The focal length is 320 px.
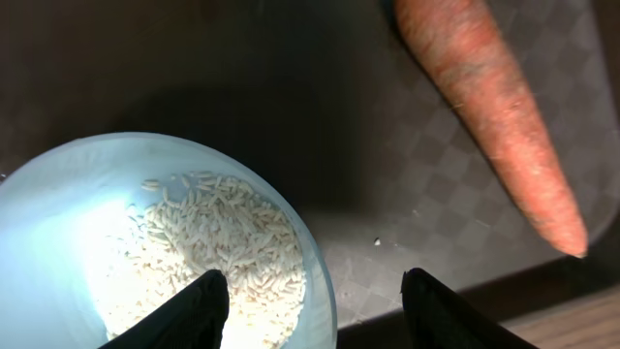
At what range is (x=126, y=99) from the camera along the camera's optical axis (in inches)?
5.31

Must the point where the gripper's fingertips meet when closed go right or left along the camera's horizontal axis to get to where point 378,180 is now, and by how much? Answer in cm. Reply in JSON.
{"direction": "right", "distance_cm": 3.0}

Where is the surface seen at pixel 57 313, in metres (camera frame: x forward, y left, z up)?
(0.123, 0.100, -0.055)

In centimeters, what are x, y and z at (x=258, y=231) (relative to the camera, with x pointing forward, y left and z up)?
(13.2, 2.3, -2.3)

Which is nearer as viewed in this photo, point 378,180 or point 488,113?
point 488,113

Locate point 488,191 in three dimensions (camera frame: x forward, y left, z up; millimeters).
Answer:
(140, -79, -7)

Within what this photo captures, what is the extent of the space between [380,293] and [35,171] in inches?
5.42

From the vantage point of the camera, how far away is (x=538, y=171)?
0.390 ft

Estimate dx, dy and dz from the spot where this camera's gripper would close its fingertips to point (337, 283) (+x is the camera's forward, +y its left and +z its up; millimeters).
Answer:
(49, -13, -16)

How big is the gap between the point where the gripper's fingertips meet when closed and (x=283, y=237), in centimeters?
3.9

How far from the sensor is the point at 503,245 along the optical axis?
0.143 meters

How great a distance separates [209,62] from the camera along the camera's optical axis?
13.3cm

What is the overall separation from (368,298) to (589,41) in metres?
0.147

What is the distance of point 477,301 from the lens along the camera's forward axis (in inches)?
5.63

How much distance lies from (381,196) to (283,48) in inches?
3.01

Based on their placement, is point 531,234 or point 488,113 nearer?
point 488,113

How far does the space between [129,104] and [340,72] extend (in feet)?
0.302

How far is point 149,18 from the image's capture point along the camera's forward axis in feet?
0.430

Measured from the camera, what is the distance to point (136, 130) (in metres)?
0.136

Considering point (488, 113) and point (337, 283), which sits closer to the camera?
point (488, 113)

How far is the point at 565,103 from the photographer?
136 millimetres

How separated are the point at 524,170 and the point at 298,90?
0.095 metres

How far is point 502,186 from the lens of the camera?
14.0cm

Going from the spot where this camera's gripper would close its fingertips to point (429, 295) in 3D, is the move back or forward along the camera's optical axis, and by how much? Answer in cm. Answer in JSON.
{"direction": "back", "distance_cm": 1.9}

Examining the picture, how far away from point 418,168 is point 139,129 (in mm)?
124
